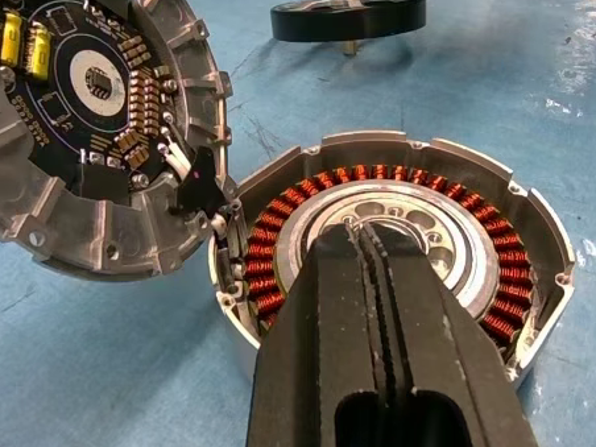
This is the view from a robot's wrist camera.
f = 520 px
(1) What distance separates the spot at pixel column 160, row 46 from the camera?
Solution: Approximately 14.2 cm.
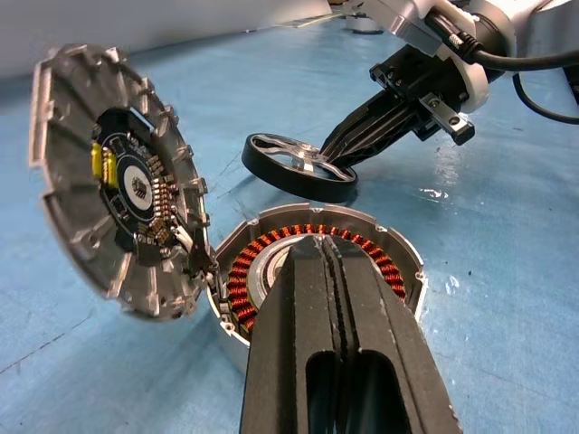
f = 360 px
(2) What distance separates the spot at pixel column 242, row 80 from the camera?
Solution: Approximately 51.6 cm.
